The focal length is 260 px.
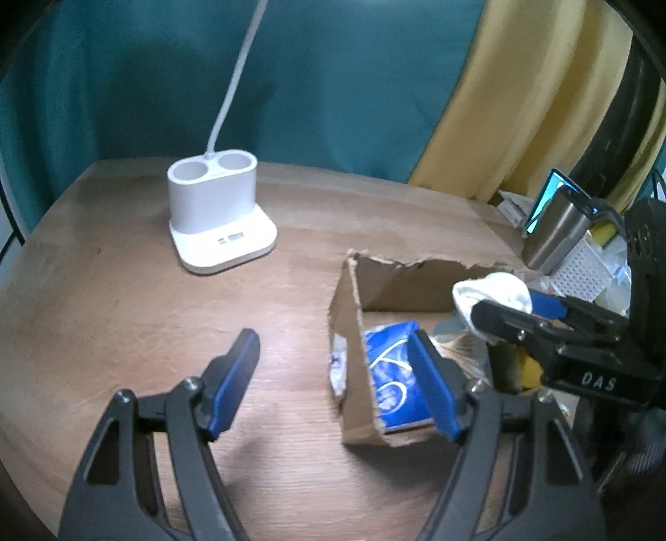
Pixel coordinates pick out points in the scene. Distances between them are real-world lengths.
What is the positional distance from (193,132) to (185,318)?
0.297 metres

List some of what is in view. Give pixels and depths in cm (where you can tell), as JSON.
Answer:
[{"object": "wooden table", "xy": [124, 311], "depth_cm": 16.2}, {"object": "box", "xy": [354, 333], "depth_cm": 14.2}, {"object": "steel tumbler", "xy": [553, 226]}, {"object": "sock", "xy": [490, 293], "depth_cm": 14.4}, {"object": "blue packet", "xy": [394, 374], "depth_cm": 14.9}]

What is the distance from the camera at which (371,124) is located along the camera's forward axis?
34.2cm

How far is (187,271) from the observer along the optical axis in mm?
208

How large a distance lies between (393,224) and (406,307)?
15.0 cm

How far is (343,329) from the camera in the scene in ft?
0.530

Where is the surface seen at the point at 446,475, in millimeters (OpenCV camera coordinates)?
(89, 159, 134)

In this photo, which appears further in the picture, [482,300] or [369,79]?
[369,79]

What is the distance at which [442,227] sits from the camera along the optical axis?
367 millimetres

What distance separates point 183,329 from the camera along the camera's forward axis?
0.563 feet

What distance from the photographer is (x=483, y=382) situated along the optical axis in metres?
0.070

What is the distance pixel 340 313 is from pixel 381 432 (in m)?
0.087

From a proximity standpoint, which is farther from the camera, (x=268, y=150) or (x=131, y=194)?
(x=268, y=150)

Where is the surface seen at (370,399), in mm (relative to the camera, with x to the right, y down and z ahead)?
(19, 64, 113)

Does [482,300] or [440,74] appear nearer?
[482,300]

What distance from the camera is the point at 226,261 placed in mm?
214

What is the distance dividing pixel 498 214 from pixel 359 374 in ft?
1.747

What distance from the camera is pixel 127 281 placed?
0.181 m
